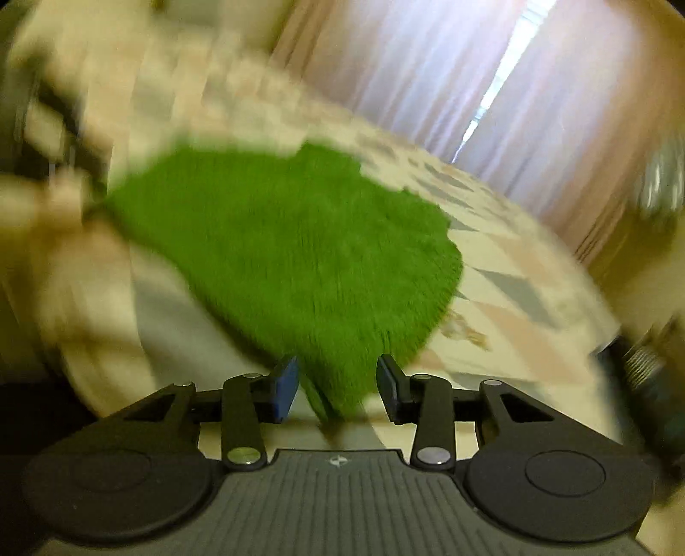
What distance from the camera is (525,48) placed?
4.166 ft

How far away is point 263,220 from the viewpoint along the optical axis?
0.311 meters

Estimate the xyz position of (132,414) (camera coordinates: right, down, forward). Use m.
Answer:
(-0.054, 0.032, 0.065)

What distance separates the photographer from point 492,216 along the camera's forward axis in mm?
907

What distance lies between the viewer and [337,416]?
0.193 m

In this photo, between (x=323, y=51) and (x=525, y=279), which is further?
(x=323, y=51)

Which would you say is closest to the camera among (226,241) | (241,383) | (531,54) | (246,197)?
(241,383)

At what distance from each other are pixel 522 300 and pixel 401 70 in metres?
1.838

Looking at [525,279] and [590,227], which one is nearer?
[525,279]

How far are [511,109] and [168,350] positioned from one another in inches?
83.06

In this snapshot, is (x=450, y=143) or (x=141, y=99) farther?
(x=450, y=143)

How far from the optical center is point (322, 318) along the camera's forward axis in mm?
244

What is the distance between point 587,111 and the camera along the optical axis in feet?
4.263

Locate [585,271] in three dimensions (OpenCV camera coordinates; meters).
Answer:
(1.702, -0.127, 1.732)

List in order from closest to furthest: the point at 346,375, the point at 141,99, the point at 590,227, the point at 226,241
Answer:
the point at 346,375 → the point at 226,241 → the point at 141,99 → the point at 590,227

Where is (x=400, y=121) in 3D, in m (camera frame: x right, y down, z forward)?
(0.380, -1.082, 1.812)

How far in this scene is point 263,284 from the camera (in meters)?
0.249

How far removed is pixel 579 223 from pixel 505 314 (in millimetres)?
1906

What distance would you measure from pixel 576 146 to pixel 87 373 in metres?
2.306

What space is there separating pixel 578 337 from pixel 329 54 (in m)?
2.171

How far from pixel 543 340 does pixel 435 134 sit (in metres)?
1.760

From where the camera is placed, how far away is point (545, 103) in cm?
140.5

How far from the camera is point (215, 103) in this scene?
0.721m
